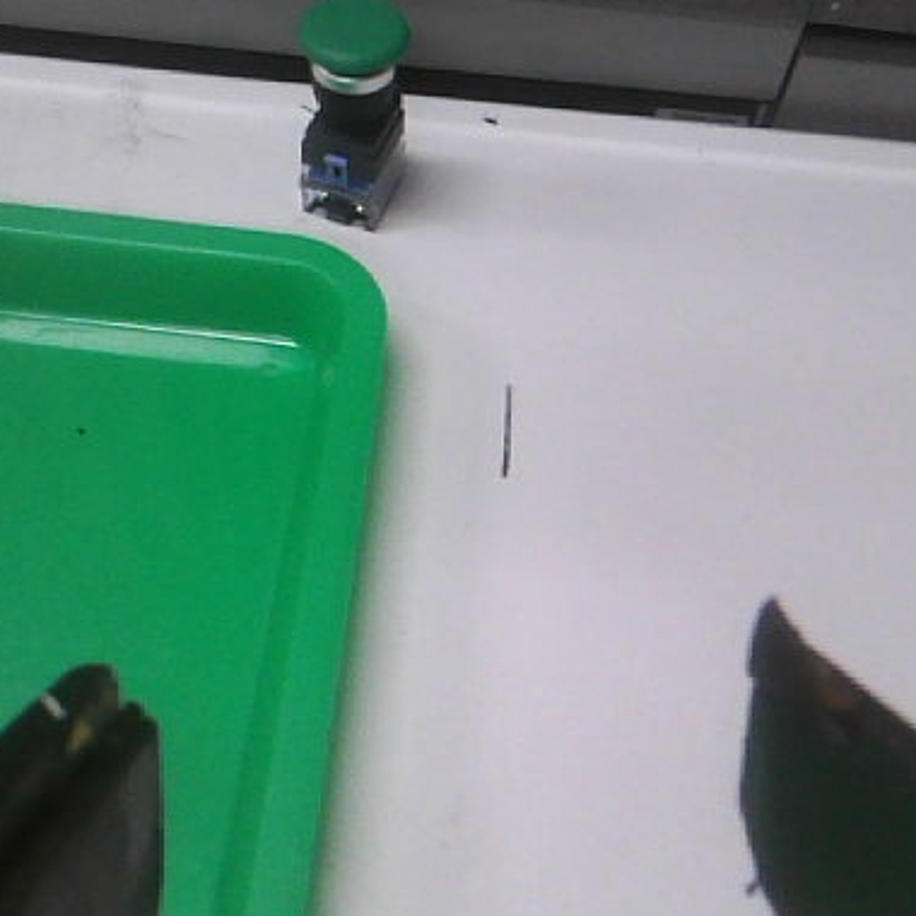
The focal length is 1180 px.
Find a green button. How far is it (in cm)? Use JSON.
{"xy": [355, 34], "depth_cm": 39.6}
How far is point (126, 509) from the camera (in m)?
0.364
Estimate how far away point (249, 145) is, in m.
0.470
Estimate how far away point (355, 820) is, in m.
0.313
